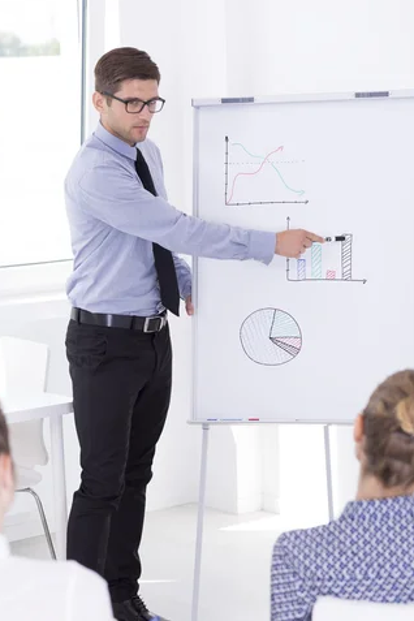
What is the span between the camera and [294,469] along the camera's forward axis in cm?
471

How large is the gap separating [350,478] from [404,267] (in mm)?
1301

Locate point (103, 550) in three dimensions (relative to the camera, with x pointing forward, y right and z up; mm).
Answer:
(3365, -307, -710)

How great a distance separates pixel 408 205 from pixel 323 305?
38 centimetres

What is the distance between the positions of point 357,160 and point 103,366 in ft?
3.13

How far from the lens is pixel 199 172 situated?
340 centimetres

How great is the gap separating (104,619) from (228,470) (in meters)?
3.34

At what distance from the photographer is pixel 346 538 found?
176cm

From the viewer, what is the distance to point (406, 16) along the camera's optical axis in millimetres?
3978

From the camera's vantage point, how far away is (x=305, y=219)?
3337mm

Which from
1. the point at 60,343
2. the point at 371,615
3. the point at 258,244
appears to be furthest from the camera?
the point at 60,343

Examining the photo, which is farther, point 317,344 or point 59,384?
point 59,384

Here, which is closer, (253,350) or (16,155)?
(253,350)

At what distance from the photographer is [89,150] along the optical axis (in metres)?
3.29

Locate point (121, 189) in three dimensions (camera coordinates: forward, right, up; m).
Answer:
(3.21, -0.24, 0.34)

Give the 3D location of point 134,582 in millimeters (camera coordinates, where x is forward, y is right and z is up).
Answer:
(3571, -227, -855)

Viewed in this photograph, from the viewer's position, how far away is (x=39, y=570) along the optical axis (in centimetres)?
152

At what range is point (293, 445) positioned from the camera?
4.70 metres

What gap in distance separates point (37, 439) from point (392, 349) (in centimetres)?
138

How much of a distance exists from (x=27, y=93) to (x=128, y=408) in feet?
6.45

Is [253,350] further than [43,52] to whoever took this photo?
No

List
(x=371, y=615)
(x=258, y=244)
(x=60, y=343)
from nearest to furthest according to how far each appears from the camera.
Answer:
(x=371, y=615), (x=258, y=244), (x=60, y=343)

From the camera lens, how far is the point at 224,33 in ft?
15.3
